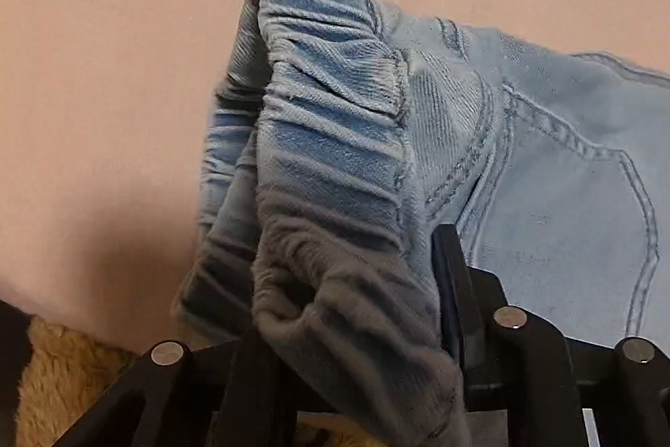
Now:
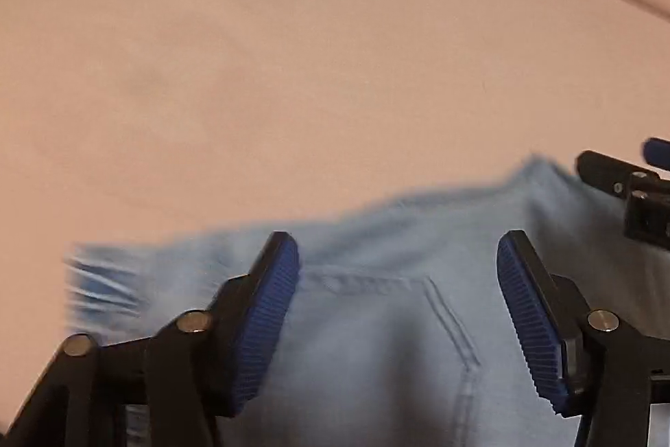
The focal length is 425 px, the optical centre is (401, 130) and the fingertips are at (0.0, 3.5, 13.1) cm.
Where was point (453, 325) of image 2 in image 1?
[647, 206]
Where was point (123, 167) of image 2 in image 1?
out of view
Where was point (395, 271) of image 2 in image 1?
[592, 134]
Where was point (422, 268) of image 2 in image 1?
[618, 139]
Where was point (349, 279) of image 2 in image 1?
[556, 122]
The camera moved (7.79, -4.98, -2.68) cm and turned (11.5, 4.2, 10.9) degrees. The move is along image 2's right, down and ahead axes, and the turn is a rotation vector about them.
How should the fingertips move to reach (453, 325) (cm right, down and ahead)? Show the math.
In image 1: (647, 206)
Lens distortion: too large to triangulate
Depth ≈ 20.1 cm
Right of the camera ≈ 2.7 cm
Down from the camera ≈ 10.0 cm
Offset = (right, down, depth) - fingertips = (2.7, 10.0, 20.1) - (0.0, 3.5, 13.1) = (2.7, 6.5, 7.0) cm
Between the fingers? no
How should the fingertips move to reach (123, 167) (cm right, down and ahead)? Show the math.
In image 1: out of view, so can't triangulate
Depth ≈ 21.1 cm
Right of the camera ≈ -16.4 cm
Down from the camera ≈ 2.2 cm
Offset = (right, down, depth) - fingertips = (-16.4, 2.2, 21.1) - (0.0, 3.5, 13.1) = (-16.4, -1.3, 8.0) cm
Between the fingers? no
